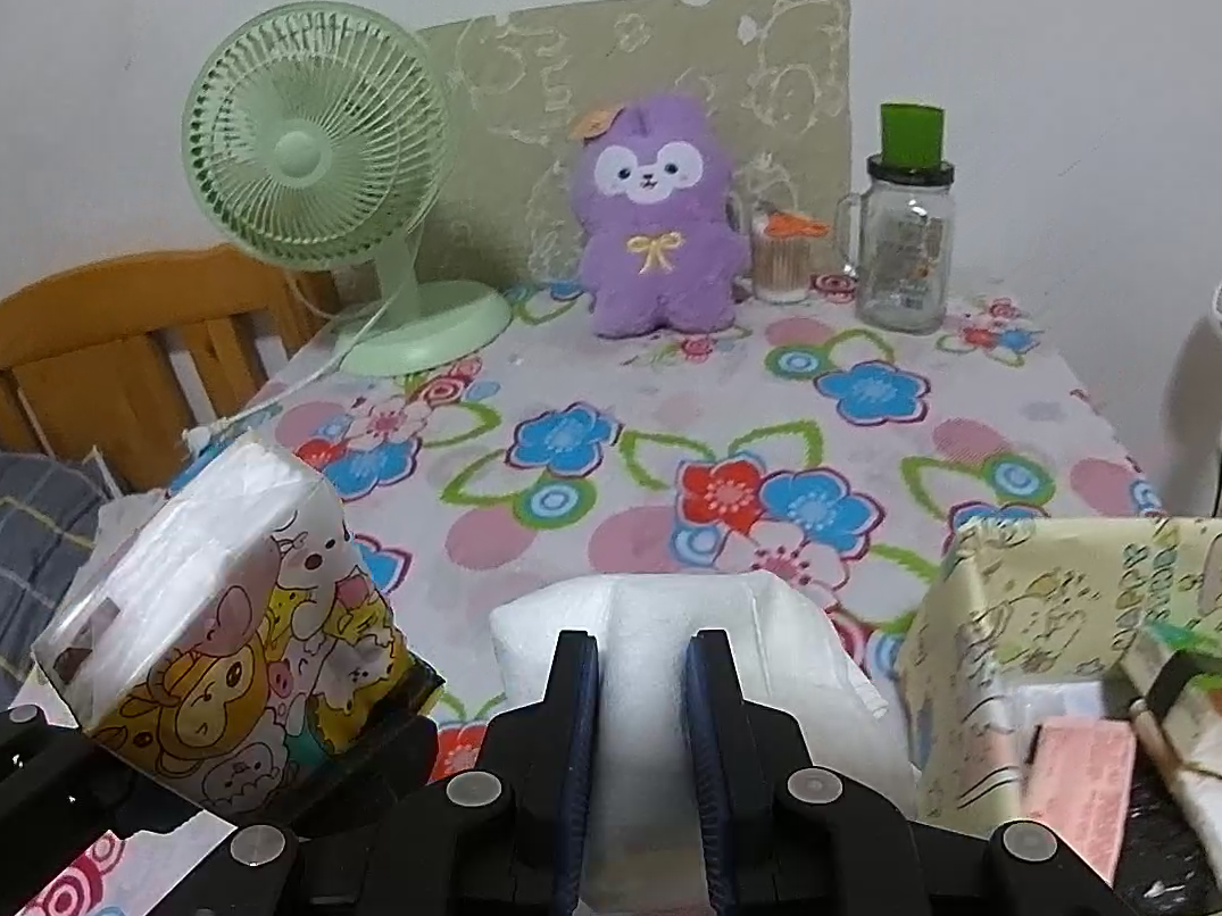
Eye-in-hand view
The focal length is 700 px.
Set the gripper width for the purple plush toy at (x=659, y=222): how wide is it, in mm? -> 127 mm
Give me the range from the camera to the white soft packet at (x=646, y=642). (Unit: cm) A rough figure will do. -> 13 cm
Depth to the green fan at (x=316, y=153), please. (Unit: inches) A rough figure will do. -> 16 in
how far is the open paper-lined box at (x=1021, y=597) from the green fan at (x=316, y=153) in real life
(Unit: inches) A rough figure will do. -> 19 in
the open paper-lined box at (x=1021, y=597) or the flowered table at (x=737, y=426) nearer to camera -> the open paper-lined box
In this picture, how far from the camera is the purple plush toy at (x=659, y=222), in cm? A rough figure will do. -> 54 cm
